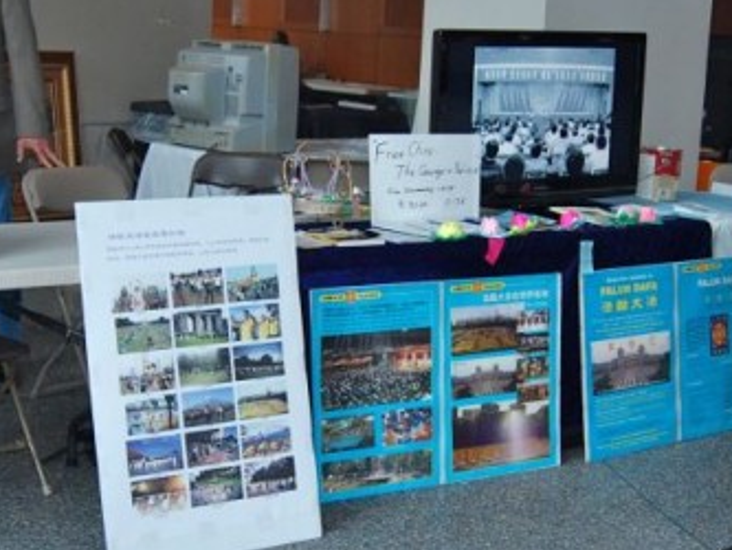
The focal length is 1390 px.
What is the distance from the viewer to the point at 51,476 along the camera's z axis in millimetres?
3959

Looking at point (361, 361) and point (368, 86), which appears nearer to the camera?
point (361, 361)

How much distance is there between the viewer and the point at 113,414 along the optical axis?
3.21 metres

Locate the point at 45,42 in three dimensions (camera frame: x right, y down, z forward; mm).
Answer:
(-1613, -1169, 7121)

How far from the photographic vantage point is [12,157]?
476 centimetres

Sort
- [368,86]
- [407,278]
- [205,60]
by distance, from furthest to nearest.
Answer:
[368,86], [205,60], [407,278]

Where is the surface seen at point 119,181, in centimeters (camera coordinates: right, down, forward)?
(-82, -31, 469)

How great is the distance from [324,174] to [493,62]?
3.02 ft

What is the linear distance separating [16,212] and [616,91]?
3766 millimetres

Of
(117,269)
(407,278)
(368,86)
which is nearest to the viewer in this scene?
(117,269)

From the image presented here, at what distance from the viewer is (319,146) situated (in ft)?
17.8

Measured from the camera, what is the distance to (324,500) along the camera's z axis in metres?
3.76

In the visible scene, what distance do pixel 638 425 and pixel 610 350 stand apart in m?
0.29

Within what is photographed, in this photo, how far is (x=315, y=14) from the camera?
35.6 ft

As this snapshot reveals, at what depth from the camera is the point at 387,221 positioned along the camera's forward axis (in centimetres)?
395

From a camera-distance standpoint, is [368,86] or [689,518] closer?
[689,518]

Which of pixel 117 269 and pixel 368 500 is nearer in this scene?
pixel 117 269

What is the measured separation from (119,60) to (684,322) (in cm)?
406

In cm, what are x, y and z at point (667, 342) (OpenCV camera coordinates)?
(95, 21, 432)

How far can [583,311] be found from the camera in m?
4.10

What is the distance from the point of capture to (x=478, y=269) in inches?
155

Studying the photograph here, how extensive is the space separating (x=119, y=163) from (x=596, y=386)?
12.1ft

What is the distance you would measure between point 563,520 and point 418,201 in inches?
38.9
